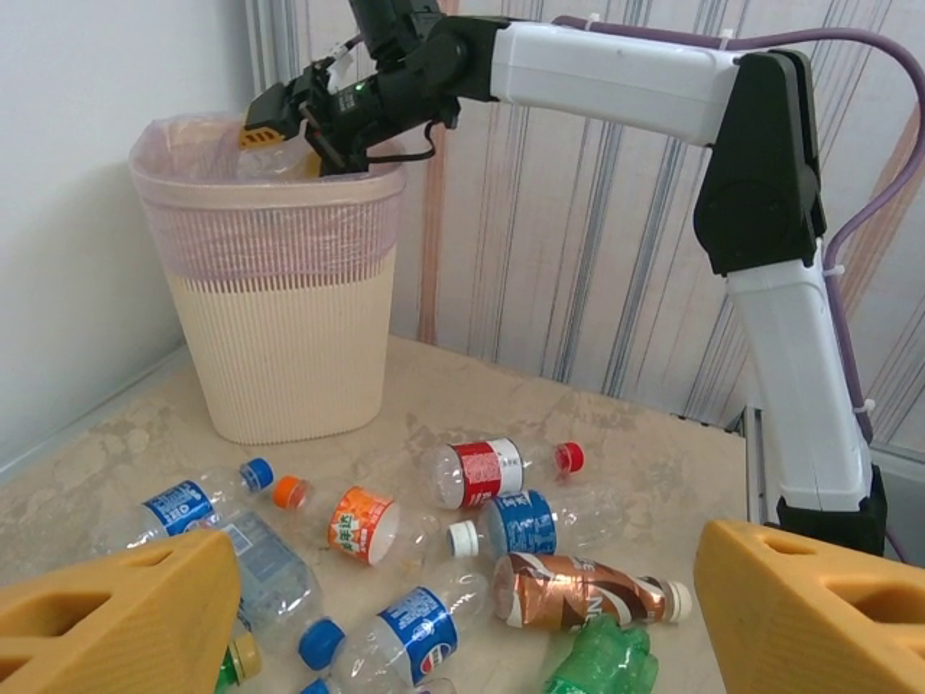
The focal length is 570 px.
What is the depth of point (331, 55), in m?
0.551
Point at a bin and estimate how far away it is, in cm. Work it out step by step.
Pixel: (281, 266)
Edges: (164, 272), (390, 296)
Size in pixels = sqrt((390 - 164)^2 + (296 - 272)^2) = 227 px
Physical size ≈ 21.0 cm
Depth = focal length * physical size / size in pixels = 570 * 21.0 / 227 = 52.7 cm
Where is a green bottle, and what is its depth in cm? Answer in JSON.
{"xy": [609, 661], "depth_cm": 39.7}
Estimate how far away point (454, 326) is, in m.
0.884
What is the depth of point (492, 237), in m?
0.787
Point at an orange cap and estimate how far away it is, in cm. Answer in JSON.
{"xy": [291, 490], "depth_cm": 52.7}
